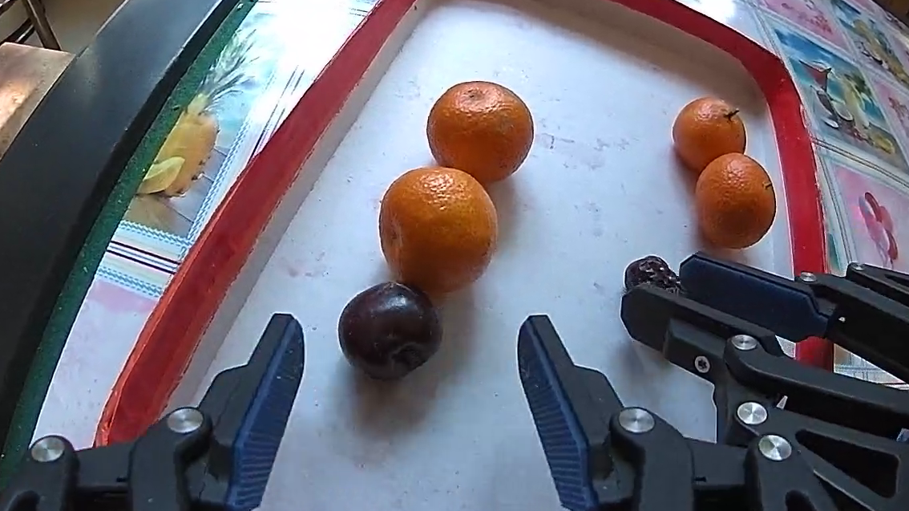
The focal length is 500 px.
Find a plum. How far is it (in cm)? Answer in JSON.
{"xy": [389, 330], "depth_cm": 11.9}
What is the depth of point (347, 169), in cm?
17.1
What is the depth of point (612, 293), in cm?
15.3
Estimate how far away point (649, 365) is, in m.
0.14
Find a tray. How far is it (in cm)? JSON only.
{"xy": [483, 510], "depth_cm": 11.4}
